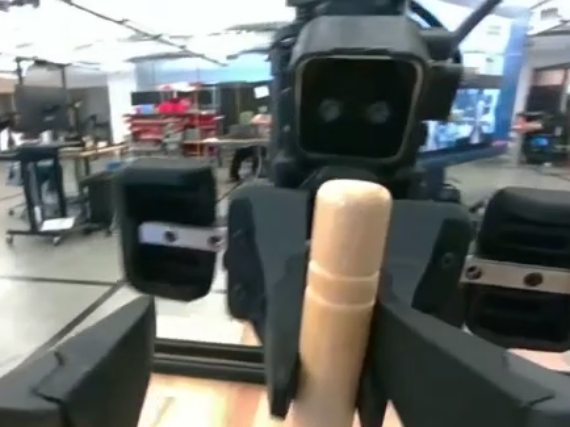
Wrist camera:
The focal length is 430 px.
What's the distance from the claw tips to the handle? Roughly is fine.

I estimate 2 cm.

